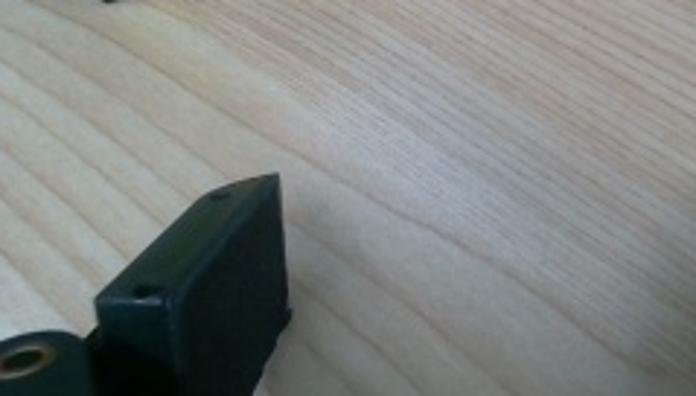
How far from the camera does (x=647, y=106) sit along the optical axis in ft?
0.376

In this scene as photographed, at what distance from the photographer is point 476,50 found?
12.6 cm

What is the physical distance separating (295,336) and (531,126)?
5.7cm

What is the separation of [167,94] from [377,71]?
0.136ft

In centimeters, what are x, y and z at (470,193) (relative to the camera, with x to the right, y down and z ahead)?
(2.2, -0.1, 11.1)

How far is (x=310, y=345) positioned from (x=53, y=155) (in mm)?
63

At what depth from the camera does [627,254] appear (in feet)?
0.333

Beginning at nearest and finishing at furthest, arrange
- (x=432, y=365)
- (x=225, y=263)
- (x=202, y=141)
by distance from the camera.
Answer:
(x=225, y=263) → (x=432, y=365) → (x=202, y=141)

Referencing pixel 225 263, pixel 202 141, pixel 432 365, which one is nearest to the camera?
pixel 225 263

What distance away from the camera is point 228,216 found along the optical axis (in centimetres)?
7.6

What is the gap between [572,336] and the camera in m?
0.097

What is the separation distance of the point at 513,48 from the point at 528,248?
0.146 ft

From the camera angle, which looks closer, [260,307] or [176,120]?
[260,307]

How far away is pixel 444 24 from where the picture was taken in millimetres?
131

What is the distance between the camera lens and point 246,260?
0.077 meters

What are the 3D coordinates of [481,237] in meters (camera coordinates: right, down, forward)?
(0.023, 0.007, 0.107)

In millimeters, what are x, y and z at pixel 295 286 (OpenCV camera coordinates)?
(-8, 15, 108)

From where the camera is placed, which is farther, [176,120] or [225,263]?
[176,120]

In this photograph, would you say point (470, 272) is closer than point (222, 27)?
Yes

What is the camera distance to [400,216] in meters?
0.111

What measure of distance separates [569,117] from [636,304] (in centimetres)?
3.8

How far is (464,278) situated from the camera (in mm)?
104

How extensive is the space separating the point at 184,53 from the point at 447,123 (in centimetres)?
5.7
